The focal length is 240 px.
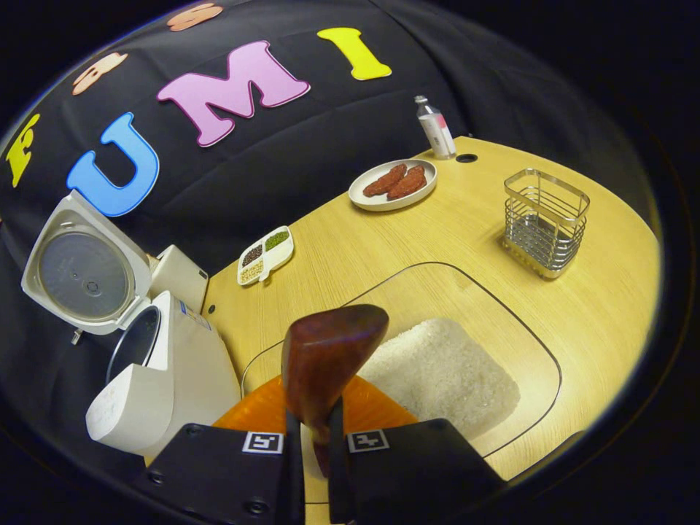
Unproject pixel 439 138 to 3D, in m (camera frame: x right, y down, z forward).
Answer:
(0.229, -0.333, 0.463)

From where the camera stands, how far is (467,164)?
0.476 meters

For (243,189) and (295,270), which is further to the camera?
(243,189)

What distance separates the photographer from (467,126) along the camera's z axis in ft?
2.472

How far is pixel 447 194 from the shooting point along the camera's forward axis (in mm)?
426

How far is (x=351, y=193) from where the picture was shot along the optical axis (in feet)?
1.741

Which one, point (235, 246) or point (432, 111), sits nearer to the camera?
point (432, 111)

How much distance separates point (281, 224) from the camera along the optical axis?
69.7cm

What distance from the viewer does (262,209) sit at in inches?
25.51

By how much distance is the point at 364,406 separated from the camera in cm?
8.9

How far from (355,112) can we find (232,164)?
1.322 feet

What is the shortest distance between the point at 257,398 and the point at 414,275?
0.276 meters

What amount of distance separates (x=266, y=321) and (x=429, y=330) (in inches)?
10.75

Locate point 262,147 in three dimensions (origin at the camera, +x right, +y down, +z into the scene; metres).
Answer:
(-0.224, -0.361, 0.540)

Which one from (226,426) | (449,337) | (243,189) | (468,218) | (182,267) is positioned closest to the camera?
(226,426)

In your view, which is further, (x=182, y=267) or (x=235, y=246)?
(x=235, y=246)

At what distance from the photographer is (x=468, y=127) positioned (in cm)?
76.0

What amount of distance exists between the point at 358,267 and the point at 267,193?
16.54 inches

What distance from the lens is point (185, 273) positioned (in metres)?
0.478

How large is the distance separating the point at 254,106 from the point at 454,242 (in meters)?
0.609

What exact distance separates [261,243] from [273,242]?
0.162ft

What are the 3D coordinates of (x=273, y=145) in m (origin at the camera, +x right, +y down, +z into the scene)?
(-0.197, -0.369, 0.548)

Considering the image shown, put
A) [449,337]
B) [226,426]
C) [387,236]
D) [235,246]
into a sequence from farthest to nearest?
[235,246] → [387,236] → [449,337] → [226,426]
